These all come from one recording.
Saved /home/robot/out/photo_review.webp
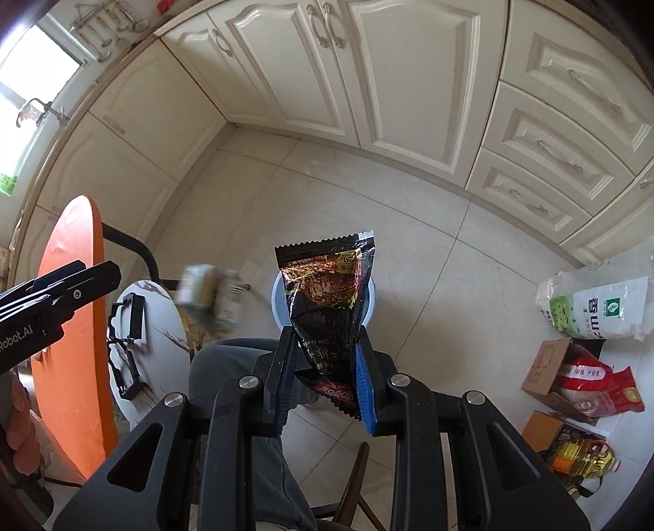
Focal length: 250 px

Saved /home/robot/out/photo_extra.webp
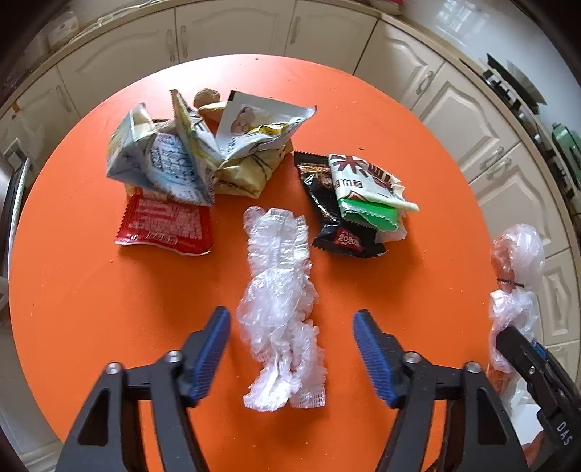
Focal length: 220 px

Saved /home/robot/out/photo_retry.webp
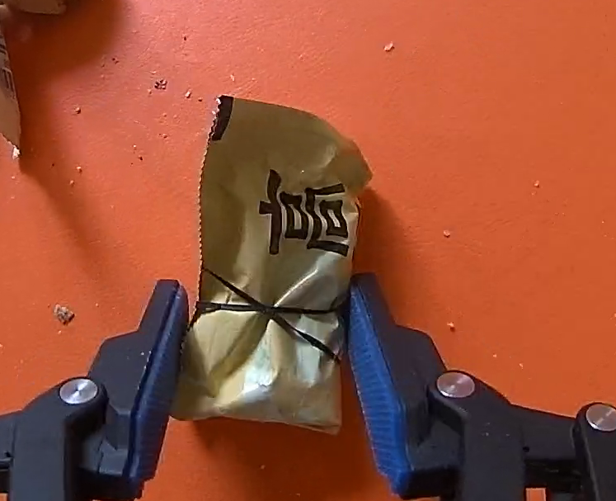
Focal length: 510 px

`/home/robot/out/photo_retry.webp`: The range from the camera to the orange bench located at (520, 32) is 130 mm.
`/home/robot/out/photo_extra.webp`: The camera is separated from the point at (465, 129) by 593 mm.
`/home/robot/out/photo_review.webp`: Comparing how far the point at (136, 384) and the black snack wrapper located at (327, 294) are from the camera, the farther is the point at (136, 384).
